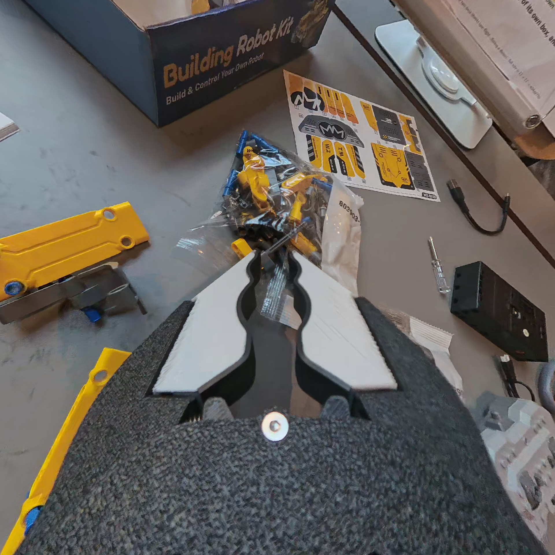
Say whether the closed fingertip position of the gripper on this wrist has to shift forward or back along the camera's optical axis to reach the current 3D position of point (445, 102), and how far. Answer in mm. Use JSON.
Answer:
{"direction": "forward", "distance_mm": 203}

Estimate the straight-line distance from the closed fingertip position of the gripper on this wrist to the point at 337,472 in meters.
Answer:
0.120

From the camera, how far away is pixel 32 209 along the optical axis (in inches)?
4.95

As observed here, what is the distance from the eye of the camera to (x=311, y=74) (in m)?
0.254

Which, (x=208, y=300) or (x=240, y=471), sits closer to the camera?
(x=240, y=471)

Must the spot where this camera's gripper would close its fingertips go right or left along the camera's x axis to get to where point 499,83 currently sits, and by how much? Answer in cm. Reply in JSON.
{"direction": "right", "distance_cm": 23.9}

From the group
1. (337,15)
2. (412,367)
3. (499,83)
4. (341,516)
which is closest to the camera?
(341,516)

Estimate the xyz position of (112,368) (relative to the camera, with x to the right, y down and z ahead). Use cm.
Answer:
(-7.7, 4.3, 10.9)

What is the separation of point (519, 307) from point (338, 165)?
232mm

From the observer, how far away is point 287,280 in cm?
16.9

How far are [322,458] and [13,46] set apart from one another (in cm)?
26.9

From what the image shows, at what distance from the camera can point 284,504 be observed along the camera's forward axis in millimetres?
41

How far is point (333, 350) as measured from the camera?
0.074 metres

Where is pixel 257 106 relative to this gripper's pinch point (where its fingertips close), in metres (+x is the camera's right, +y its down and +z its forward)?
(-0.017, -0.140, 0.058)

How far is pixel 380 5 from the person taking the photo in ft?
1.217

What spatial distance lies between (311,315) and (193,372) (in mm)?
44

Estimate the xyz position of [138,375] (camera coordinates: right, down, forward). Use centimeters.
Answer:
(-3.9, 2.8, 6.6)

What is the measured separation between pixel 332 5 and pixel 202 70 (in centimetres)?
18.0

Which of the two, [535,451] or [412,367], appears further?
[535,451]

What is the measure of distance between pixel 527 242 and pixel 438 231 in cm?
19.5

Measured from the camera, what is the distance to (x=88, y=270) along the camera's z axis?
12.3cm

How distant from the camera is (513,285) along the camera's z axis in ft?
0.955

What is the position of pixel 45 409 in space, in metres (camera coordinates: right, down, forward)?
(-0.106, 0.060, 0.106)

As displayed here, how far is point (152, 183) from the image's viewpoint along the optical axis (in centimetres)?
15.4

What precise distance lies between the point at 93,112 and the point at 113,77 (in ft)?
0.090

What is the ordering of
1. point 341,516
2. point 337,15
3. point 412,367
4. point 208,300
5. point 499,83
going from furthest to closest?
point 337,15
point 499,83
point 208,300
point 412,367
point 341,516

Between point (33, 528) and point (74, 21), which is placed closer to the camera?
point (33, 528)
